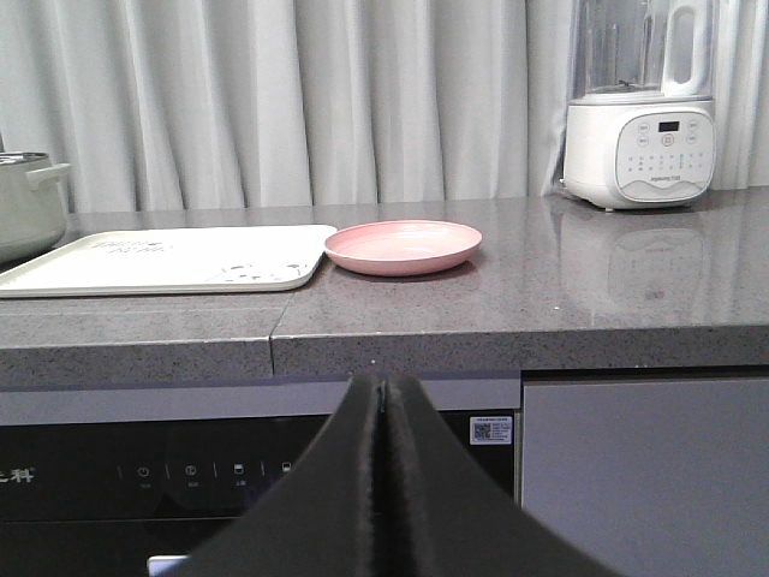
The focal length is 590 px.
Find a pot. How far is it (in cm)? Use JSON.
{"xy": [33, 221], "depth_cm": 80.8}
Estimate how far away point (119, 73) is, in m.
1.114
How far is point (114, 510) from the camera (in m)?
0.611
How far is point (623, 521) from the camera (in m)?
0.594
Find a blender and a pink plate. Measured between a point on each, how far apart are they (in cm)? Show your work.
Blender: pixel (639, 120), depth: about 88.2 cm
Pink plate: pixel (393, 247), depth: about 78.8 cm
Gap across the image: about 41.1 cm
Depth gap = 88.2 - 78.8 = 9.4 cm
Distance = sqrt(gap across the image^2 + depth gap^2) = sqrt(41.1^2 + 9.4^2) = 42.2 cm
